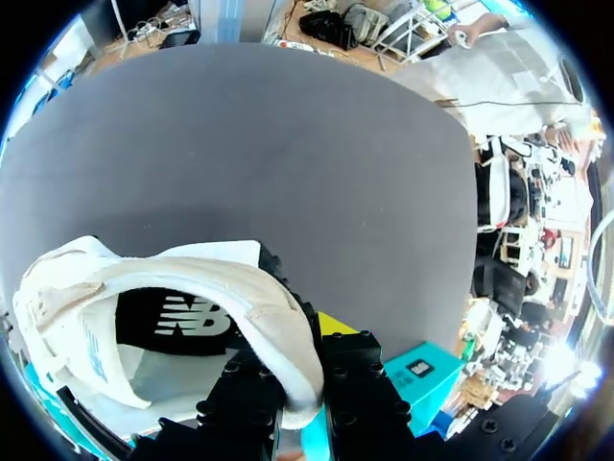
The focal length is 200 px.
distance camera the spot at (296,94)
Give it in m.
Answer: 0.269 metres
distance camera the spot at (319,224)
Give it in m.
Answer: 0.297 metres
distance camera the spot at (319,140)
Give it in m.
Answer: 0.288 metres
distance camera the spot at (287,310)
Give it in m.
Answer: 0.079 metres
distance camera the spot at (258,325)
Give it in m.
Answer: 0.068 metres
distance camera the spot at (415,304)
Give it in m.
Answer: 0.389 metres
